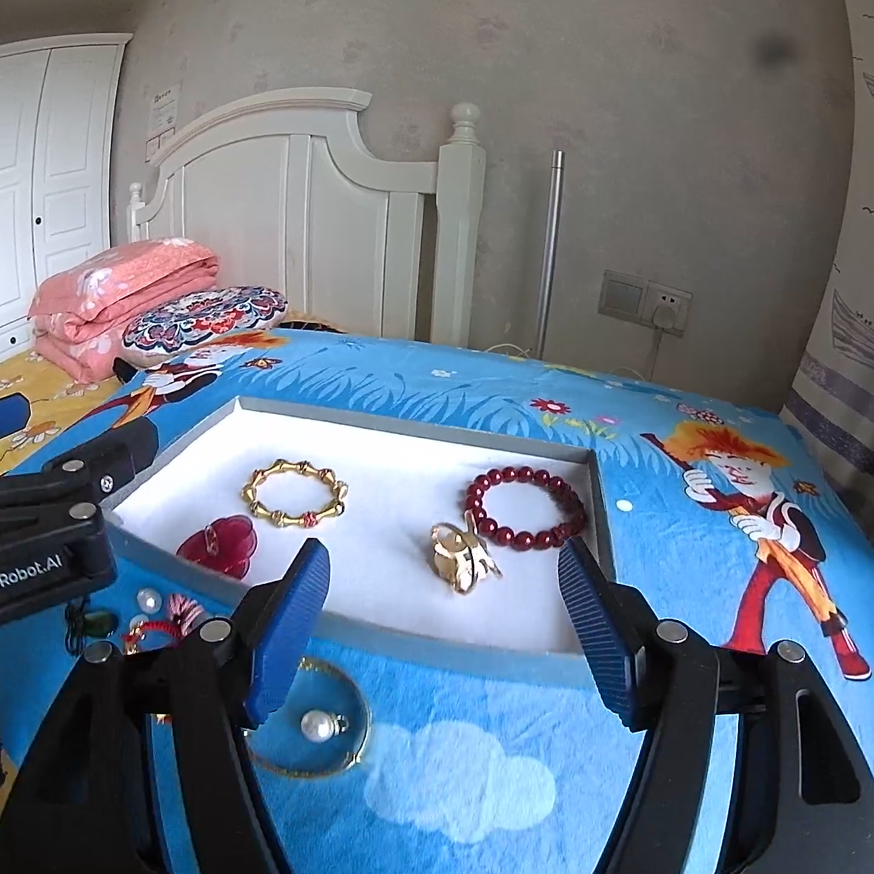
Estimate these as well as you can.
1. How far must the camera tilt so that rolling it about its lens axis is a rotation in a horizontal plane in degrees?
About 59 deg.
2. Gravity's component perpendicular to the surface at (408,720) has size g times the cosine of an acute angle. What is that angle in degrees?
About 0 deg.
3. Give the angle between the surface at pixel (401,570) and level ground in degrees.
About 2 deg.
